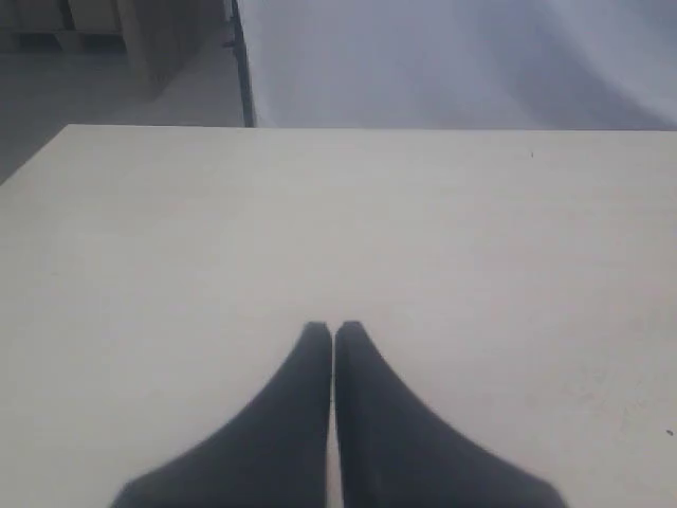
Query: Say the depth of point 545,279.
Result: 41.4 cm
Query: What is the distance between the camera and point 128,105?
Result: 252.4 cm
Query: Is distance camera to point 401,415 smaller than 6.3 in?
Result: yes
